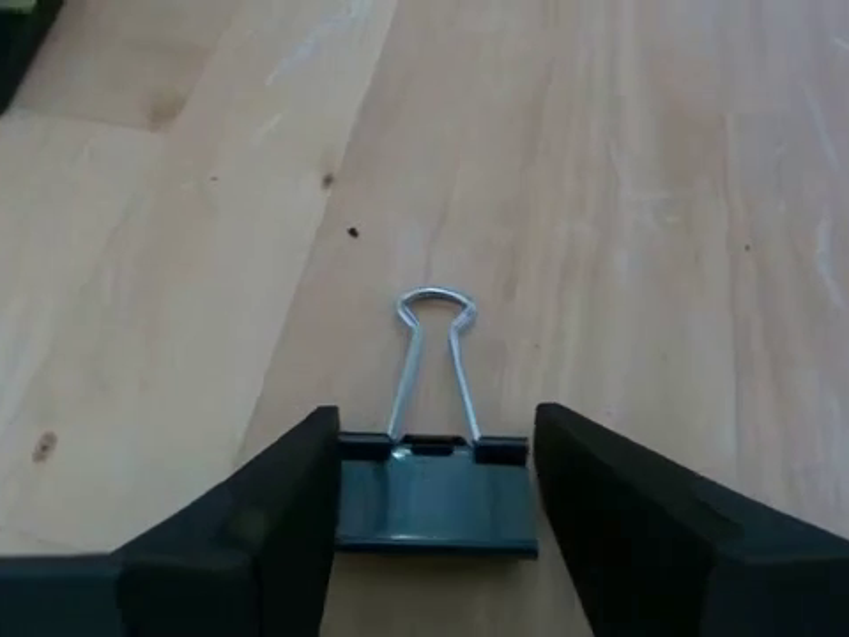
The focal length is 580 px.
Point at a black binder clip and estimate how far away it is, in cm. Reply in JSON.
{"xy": [437, 496], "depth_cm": 8.7}
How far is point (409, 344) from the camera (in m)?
0.095
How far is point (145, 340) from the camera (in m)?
0.098
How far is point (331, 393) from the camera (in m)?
0.092
